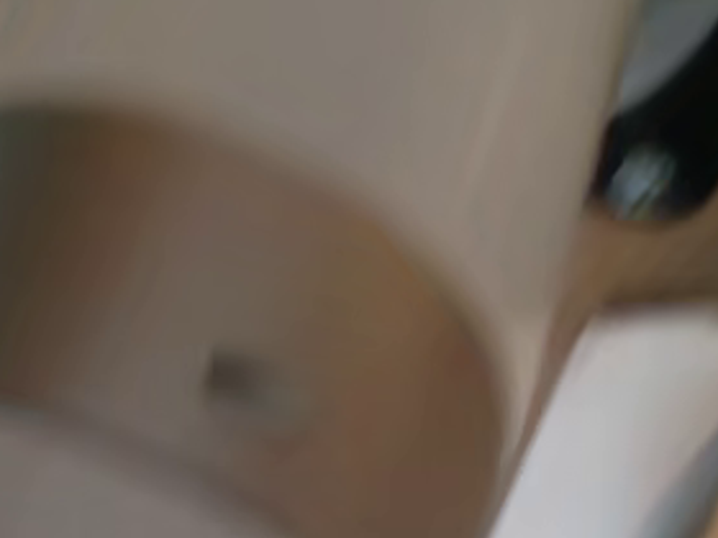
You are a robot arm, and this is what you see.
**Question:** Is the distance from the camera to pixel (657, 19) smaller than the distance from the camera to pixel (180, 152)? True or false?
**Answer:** False.

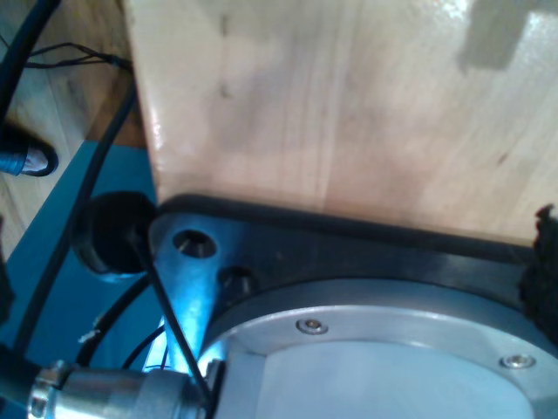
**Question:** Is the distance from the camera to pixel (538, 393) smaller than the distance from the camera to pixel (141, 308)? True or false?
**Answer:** True.

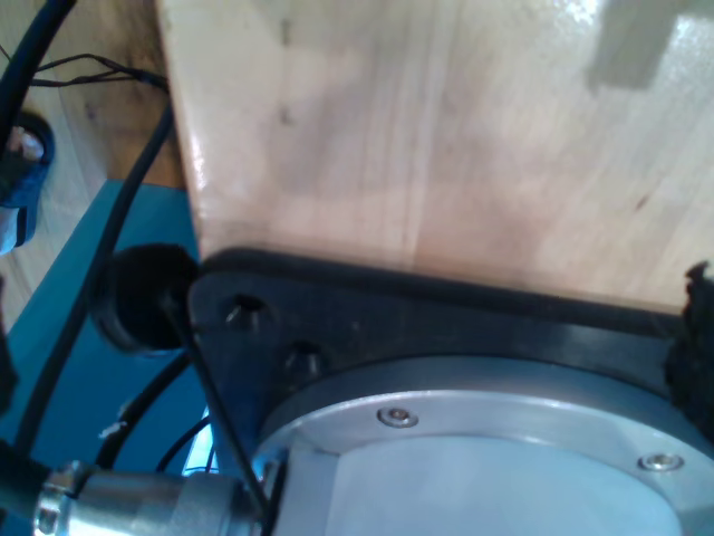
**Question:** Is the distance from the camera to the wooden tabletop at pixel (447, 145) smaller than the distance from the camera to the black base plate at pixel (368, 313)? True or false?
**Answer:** True.

